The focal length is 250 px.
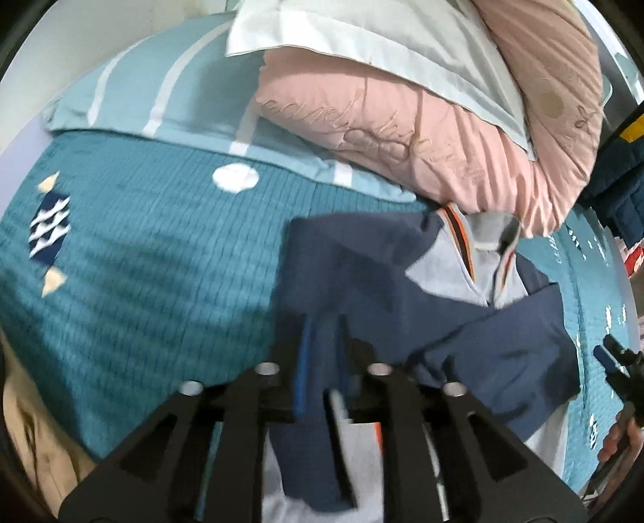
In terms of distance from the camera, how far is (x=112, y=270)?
14.0cm

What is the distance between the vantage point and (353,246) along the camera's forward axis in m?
0.191

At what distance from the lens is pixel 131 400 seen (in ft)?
0.355

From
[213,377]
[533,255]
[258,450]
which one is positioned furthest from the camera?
[533,255]

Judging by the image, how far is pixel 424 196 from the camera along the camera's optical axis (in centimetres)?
24.3

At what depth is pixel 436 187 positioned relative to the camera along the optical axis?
8.71 inches

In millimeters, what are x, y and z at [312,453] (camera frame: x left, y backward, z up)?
(5, -118, -117)

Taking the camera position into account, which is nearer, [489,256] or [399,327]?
[399,327]

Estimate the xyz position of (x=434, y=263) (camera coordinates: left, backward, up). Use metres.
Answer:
(-0.098, -0.200, -0.002)

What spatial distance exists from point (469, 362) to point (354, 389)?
160mm

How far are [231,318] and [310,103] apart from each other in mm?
168

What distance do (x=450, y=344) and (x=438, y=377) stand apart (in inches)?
1.16

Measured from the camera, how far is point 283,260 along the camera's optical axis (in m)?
0.184

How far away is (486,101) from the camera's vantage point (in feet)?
0.539

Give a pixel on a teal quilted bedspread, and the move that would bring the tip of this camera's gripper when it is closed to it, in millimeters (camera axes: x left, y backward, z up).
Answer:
(141, 250), offset (138, -24, 43)

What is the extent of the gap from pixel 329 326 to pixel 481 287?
171 mm

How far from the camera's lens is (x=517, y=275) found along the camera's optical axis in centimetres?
24.8

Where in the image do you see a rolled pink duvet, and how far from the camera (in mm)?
(423, 133), 182 mm

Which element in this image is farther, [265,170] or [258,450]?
[265,170]
